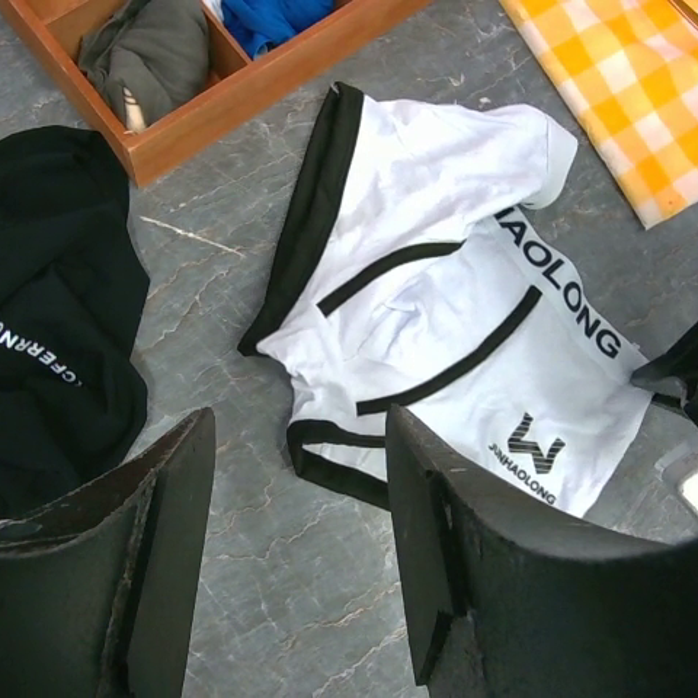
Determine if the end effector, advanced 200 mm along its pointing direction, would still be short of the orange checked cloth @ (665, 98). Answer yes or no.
Yes.
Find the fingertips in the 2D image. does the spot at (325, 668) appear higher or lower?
Lower.
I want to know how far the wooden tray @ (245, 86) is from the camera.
334 mm.
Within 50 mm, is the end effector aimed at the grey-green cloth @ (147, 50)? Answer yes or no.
No.
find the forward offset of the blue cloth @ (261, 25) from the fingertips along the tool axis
271 mm.
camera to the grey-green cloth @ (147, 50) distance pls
322 mm.
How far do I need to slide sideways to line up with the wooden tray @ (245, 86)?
Left by 34 mm.
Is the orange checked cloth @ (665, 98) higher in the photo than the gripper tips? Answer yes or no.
Yes.
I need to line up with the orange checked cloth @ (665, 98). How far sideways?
Right by 273 mm.
